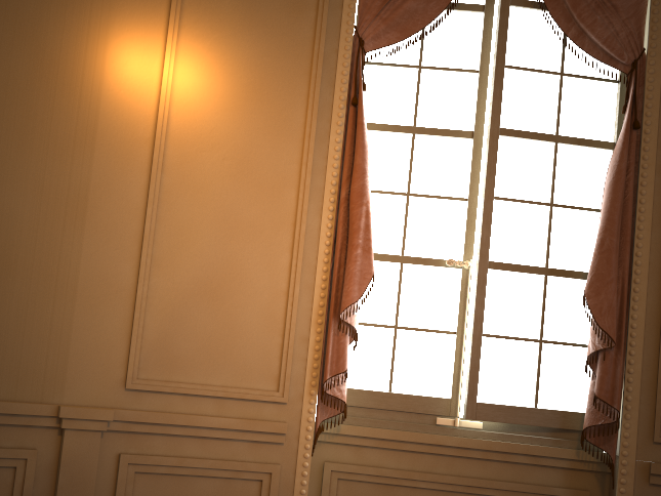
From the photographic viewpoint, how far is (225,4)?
4018mm

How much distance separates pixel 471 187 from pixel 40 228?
6.43ft

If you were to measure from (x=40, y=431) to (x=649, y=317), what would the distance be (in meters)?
2.58

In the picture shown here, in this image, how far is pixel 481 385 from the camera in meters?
4.10

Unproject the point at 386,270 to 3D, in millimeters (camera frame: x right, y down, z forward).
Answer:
(264, 104, 4280)

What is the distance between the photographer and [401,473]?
13.6ft

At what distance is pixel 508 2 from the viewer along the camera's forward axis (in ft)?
14.1

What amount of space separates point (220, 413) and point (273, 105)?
1.37m

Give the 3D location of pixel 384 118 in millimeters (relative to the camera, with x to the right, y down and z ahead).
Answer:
(258, -618, 4371)

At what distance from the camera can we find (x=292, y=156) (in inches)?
159

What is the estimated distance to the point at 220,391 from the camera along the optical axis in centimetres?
384

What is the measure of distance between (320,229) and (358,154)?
1.21 ft

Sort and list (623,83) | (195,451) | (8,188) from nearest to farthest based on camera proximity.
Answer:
(8,188) < (195,451) < (623,83)

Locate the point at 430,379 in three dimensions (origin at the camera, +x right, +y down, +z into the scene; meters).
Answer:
(0.46, 0.61, 4.21)

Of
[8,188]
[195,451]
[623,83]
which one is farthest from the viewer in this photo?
[623,83]

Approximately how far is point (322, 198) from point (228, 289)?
59 cm

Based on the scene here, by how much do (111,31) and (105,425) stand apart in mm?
1634

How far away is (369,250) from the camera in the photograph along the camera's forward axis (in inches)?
154

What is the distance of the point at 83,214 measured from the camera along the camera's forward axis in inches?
146

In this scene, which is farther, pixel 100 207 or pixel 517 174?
pixel 517 174

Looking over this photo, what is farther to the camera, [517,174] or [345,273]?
[517,174]

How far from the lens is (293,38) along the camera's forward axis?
409 centimetres
